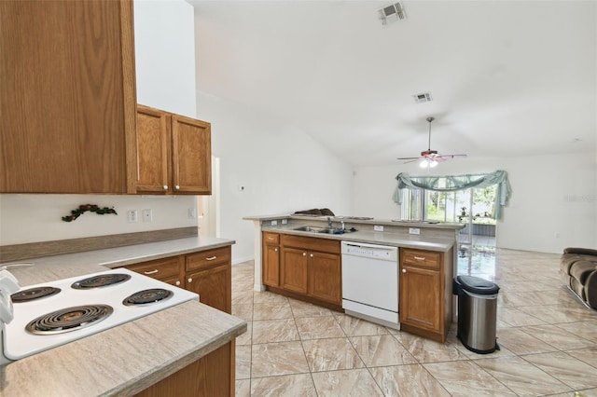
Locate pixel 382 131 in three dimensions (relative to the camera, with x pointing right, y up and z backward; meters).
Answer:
(1.93, 1.53, -6.04)

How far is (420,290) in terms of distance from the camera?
2.45 m

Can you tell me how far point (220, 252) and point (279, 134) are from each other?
4.12 m

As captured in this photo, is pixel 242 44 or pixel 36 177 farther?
pixel 242 44

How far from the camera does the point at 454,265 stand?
278 cm

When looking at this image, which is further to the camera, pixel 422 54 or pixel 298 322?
pixel 422 54

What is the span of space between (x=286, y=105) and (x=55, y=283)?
4.70 m

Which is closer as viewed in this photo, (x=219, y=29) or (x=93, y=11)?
(x=93, y=11)

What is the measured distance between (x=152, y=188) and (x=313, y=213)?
14.8 feet

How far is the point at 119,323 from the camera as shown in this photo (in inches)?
36.1

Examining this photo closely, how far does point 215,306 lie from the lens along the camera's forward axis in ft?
8.17

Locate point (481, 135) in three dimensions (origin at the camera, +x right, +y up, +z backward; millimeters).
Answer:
(3878, 1332, -5586)

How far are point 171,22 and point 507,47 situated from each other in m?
3.84

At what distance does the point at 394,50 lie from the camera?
3.43 m

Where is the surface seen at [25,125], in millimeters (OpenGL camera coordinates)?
(-514, 138, -497)

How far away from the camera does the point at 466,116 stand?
4.86 meters

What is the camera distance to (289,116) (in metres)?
5.96

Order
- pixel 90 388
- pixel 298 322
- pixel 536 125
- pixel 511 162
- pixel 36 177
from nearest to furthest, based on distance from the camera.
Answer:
pixel 36 177
pixel 90 388
pixel 298 322
pixel 536 125
pixel 511 162

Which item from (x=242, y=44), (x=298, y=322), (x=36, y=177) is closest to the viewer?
(x=36, y=177)

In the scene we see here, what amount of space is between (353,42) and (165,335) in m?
3.65

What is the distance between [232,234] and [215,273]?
2.59 metres

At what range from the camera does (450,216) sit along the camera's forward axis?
7594mm

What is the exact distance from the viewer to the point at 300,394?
1809 millimetres
